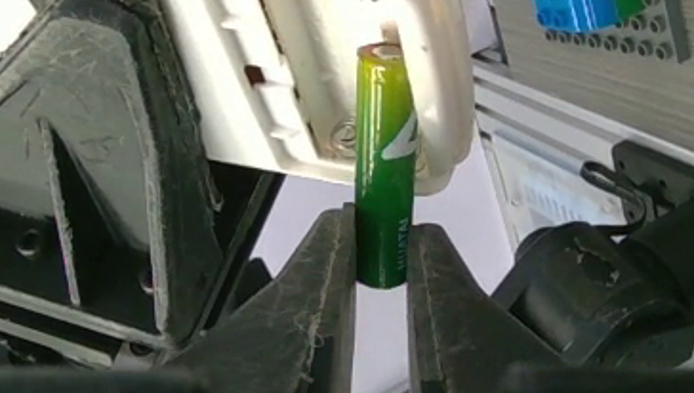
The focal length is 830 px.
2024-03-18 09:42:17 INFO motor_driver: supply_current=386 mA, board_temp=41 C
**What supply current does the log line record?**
386 mA

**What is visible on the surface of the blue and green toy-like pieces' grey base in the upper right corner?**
The grey base bears rows of raised round studs.

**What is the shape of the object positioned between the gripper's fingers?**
The object is a slender cylinder.

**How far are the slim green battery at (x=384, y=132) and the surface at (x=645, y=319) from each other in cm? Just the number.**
32.1

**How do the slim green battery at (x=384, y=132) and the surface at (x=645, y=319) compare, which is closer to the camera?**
slim green battery at (x=384, y=132)

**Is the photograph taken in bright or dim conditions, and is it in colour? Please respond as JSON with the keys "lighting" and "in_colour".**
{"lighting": "bright", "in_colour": true}

